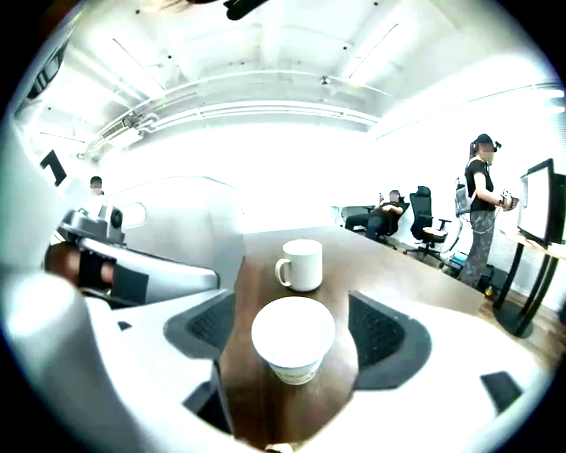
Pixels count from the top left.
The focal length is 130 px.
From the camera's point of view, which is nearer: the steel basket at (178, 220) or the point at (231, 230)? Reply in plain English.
It's the steel basket at (178, 220).

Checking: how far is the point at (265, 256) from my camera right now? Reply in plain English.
It's about 46.7 cm away.

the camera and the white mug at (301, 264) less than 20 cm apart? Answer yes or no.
No

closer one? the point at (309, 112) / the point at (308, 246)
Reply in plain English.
The point at (308, 246) is in front.

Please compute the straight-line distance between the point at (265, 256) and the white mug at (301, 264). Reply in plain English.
The distance is about 24.0 cm.

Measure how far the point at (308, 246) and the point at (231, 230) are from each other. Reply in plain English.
About 18.8 cm apart.

